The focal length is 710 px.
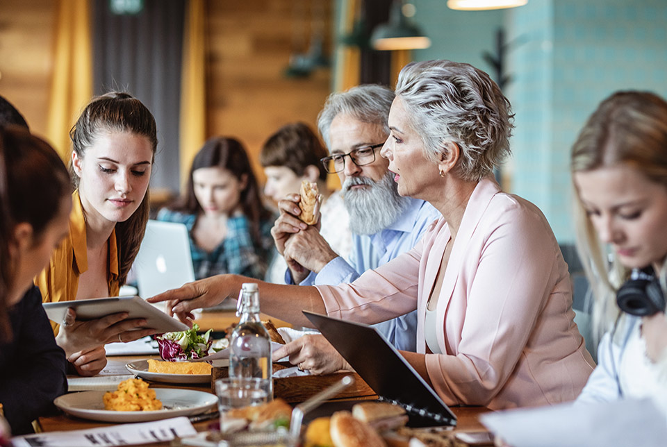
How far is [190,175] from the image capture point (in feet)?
13.9

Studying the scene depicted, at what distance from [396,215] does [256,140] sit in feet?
19.4

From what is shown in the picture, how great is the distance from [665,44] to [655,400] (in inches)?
203

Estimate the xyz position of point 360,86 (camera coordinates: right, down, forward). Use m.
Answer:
(0.10, -0.51, 2.61)

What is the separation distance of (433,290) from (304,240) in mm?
691

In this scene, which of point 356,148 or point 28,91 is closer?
point 356,148

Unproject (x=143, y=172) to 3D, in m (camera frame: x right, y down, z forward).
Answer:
(-0.56, -0.15, 2.09)

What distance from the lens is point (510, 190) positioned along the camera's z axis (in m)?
6.28

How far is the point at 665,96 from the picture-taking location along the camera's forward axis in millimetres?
5477

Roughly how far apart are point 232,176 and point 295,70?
11.8ft

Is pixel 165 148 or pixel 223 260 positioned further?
pixel 165 148

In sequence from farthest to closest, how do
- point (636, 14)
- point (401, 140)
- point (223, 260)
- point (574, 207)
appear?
point (636, 14), point (223, 260), point (401, 140), point (574, 207)

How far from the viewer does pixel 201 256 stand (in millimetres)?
4117

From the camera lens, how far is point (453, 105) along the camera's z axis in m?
1.78

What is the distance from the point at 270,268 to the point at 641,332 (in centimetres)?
283

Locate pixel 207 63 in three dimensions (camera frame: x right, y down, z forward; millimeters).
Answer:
(-1443, -1833, 8102)

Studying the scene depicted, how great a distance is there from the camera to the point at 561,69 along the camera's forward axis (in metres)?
5.43

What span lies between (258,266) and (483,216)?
2.58 meters

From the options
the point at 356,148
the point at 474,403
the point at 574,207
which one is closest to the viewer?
the point at 574,207

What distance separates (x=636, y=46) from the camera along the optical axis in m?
5.43

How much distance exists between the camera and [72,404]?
1390mm

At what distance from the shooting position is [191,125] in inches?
311
